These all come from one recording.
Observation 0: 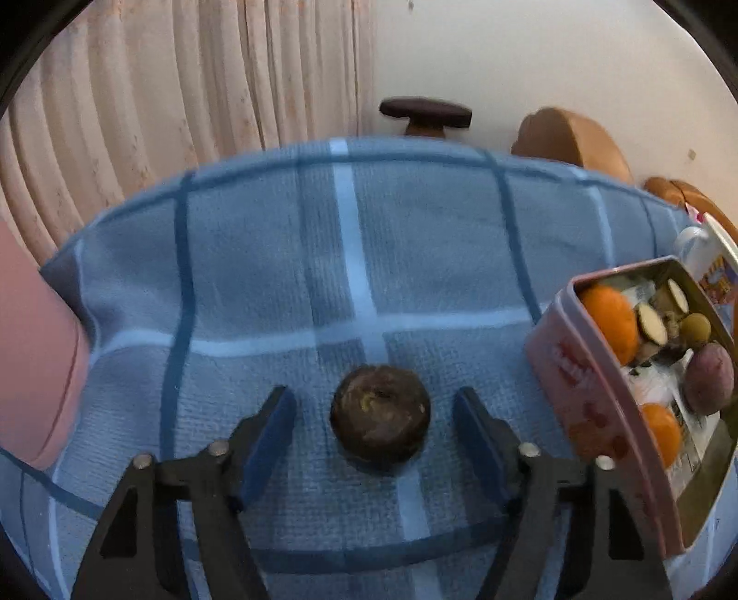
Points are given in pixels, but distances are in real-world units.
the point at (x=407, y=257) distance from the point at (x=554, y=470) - 12.7 cm
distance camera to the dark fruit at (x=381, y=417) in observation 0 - 10.0 cm
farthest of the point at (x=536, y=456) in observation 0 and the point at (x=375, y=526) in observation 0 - the point at (x=375, y=526) in observation 0
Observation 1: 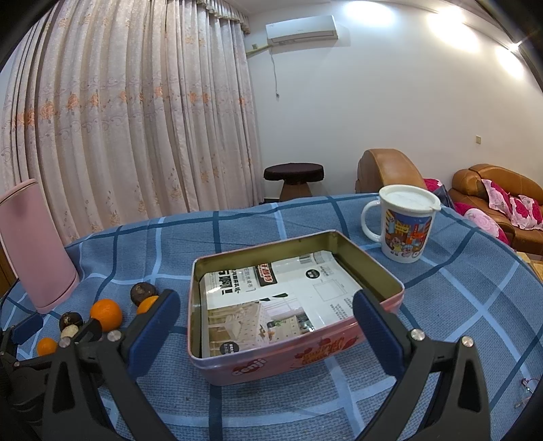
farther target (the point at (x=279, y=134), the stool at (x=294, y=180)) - the point at (x=279, y=134)
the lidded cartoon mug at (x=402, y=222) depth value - 23.7 cm
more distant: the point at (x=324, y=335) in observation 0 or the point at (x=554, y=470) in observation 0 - the point at (x=324, y=335) in observation 0
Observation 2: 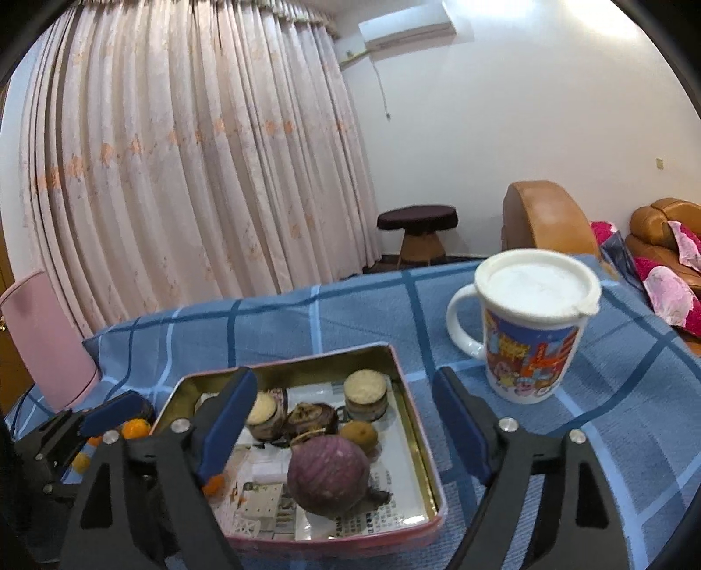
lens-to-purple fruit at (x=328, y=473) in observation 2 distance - 11.7 cm
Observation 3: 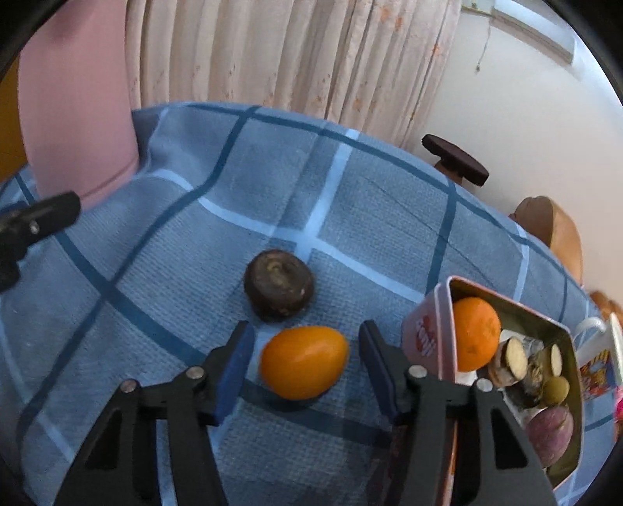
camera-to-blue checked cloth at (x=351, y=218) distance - 18.0 cm
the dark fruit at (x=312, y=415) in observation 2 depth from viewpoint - 18.4 cm
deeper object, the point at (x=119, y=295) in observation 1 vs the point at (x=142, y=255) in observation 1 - the point at (x=142, y=255) in observation 1
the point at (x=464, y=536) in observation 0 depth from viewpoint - 8.7 cm
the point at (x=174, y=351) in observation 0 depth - 12.6 cm
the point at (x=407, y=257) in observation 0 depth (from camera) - 15.6 cm
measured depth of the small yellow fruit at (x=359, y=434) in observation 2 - 16.6 cm
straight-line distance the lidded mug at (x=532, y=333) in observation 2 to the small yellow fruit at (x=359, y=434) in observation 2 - 12.9 cm
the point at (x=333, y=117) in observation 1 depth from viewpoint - 203.0 cm
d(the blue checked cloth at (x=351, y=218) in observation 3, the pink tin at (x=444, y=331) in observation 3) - 11.1 cm
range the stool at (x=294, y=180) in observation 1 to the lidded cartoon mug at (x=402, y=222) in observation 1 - 184.4 cm
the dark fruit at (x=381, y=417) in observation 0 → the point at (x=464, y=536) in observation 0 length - 6.5 cm
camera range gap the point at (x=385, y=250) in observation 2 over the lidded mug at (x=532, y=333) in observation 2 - 248.9 cm
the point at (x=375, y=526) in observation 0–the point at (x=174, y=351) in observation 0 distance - 13.2 cm
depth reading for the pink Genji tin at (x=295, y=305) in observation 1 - 22.7 cm
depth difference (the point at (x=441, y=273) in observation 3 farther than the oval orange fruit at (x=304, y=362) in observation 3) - 8.2 cm
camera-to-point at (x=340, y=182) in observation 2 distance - 200.0 cm
